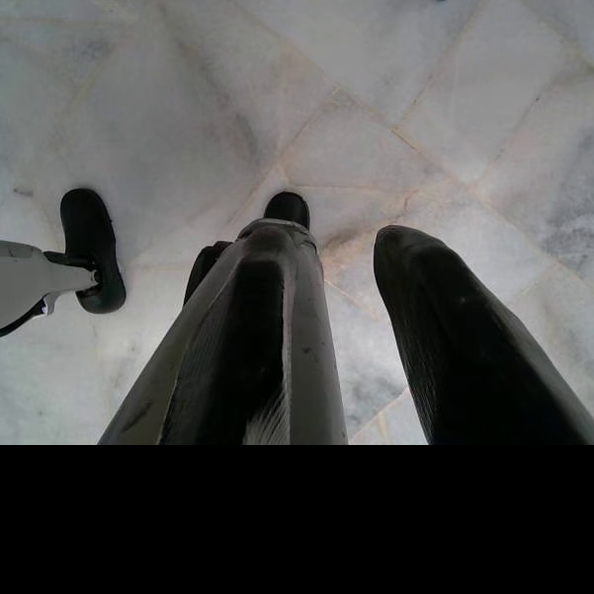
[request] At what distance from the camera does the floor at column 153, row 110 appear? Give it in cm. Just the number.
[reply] 61.6
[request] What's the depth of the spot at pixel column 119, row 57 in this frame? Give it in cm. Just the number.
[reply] 61.2
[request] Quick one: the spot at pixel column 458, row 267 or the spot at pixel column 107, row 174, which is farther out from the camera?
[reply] spot at pixel column 107, row 174
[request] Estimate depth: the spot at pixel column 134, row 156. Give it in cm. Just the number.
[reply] 62.4
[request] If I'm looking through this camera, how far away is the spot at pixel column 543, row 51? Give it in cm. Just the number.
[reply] 59.1
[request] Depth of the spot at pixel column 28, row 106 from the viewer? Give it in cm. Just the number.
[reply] 62.2
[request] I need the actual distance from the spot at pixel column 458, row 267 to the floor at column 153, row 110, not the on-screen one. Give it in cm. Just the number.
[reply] 62.4
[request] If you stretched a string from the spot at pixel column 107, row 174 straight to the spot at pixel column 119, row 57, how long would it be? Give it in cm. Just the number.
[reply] 18.3
